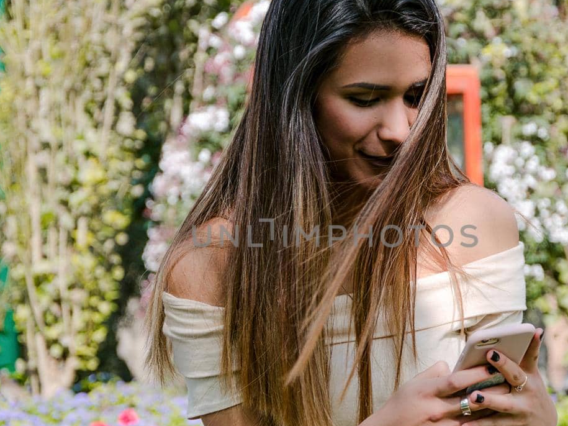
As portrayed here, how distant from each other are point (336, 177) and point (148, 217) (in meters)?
4.93

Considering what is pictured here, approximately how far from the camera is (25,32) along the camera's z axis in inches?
200

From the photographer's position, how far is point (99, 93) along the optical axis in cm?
532

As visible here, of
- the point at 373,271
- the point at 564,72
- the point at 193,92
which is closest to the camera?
the point at 373,271

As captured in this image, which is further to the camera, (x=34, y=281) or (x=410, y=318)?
(x=34, y=281)

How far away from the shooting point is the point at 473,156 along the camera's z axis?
4.29 meters

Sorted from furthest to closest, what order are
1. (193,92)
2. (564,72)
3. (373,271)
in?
1. (193,92)
2. (564,72)
3. (373,271)

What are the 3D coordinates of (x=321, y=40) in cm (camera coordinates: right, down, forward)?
(5, -21, 119)

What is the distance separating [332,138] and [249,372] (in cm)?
31

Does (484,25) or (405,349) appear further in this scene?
(484,25)

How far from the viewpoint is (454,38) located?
4993 millimetres

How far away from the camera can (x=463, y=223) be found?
1.22 meters

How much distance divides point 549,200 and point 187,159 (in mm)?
1878

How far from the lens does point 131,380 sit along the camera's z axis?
21.2 feet

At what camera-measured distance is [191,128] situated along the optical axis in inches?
201

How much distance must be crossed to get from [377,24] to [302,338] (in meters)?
0.40

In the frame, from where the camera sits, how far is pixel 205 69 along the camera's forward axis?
5295mm

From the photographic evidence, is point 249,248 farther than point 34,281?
No

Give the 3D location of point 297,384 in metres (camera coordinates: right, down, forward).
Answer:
(0.02, 0.20, 1.14)

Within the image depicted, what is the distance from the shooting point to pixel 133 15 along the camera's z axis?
210 inches

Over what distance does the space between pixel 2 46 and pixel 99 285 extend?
1362 mm

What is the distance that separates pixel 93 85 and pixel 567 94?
98.7 inches

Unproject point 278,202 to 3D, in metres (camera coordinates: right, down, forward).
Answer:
(-0.01, -0.01, 1.23)
